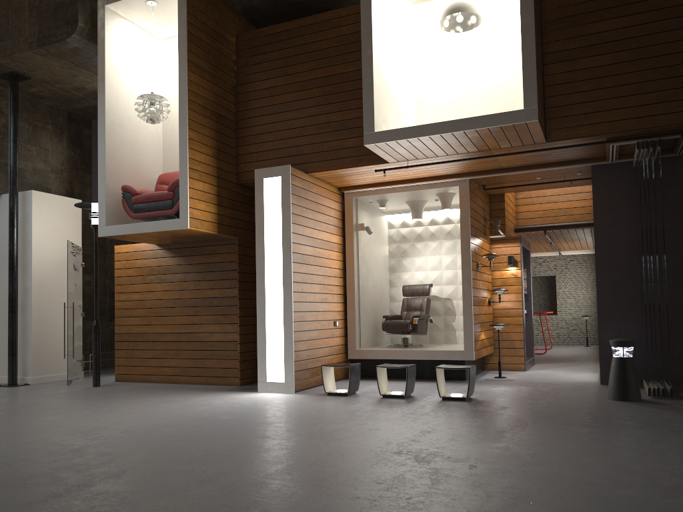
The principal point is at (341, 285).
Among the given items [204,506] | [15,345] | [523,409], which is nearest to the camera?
[204,506]

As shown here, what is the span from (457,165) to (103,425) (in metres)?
5.50

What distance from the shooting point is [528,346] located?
11.2 meters

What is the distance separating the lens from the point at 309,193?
853 cm

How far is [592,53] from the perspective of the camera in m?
6.96

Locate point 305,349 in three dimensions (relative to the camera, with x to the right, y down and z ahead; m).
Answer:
(-0.50, 0.88, 8.23)

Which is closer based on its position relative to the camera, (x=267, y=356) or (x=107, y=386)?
(x=267, y=356)

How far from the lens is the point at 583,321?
16.9 meters

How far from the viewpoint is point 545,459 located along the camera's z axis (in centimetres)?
413

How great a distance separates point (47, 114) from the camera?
11.0 m

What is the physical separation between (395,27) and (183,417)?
570 cm

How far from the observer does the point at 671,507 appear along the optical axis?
309 centimetres

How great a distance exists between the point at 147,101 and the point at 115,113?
0.57 meters

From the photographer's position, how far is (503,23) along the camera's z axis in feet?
26.8

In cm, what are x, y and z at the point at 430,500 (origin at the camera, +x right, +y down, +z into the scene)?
(50, 120, 330)

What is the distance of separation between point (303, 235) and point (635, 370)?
4.51 metres

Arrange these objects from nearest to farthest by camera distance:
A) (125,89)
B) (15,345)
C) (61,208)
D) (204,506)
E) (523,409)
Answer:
(204,506), (523,409), (125,89), (15,345), (61,208)

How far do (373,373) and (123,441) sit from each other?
198 inches

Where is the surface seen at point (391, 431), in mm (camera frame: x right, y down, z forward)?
(441, 1292, 5243)

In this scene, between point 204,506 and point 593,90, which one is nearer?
point 204,506

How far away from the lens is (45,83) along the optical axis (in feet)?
33.0

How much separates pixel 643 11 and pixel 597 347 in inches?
417

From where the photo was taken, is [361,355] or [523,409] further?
[361,355]
